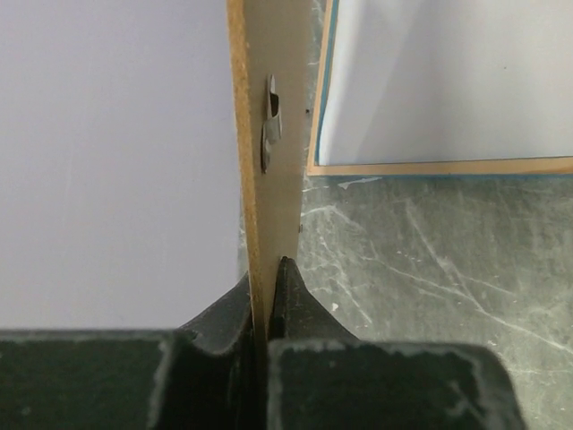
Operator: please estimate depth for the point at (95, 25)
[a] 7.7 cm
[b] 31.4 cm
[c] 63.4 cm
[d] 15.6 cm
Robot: c
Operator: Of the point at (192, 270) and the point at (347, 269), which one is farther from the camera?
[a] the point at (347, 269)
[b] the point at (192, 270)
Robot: b
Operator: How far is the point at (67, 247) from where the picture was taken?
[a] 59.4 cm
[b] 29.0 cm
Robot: a
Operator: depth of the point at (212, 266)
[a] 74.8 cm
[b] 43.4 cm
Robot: a
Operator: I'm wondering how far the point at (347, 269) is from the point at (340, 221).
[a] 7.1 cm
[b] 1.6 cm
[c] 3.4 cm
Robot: a
